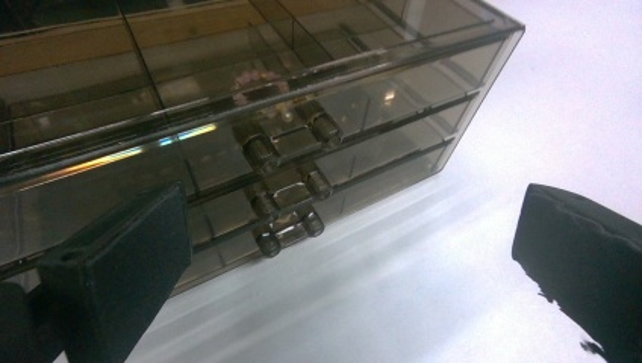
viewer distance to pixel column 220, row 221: 0.137 metres
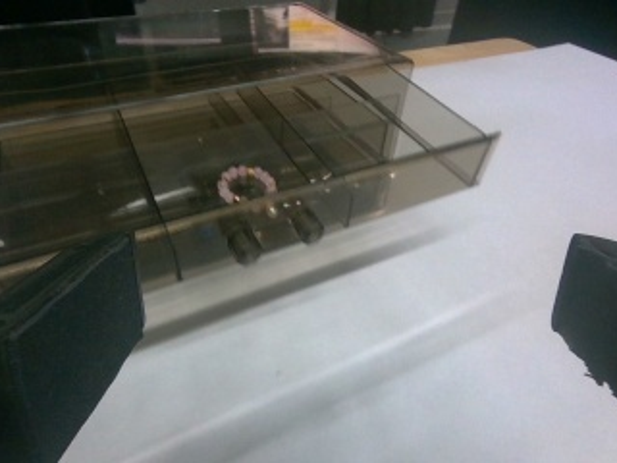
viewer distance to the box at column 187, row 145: 0.200 metres
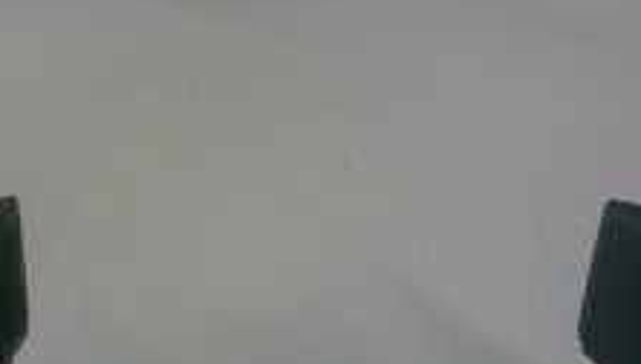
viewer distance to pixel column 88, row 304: 0.182 metres
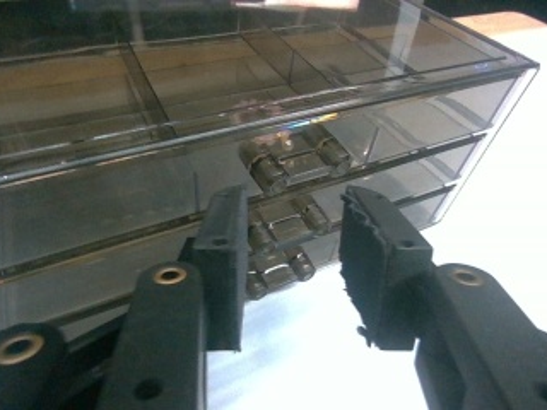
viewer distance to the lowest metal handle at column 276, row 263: 0.172 metres
